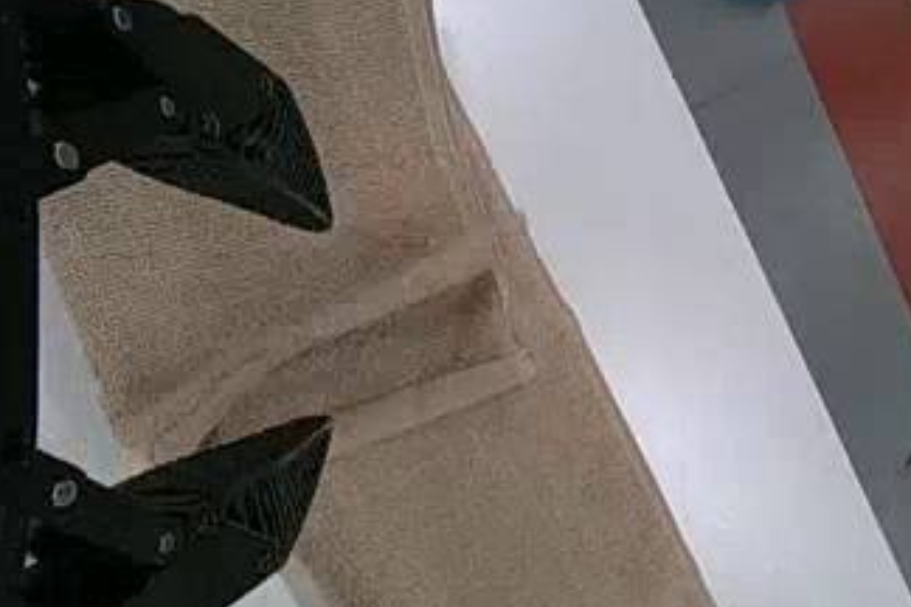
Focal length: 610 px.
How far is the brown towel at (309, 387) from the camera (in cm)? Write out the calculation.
True size ≈ 18.3 cm
Endpoints: (152, 463), (545, 275)
Apparent size = √((545 − 152)² + (463 − 275)²) = 436 px
Depth = focal length × true size / apparent size = 610 × 18.3 / 436 = 25.6 cm
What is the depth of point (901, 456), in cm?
182.9
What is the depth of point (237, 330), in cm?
23.4
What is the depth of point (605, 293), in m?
0.343
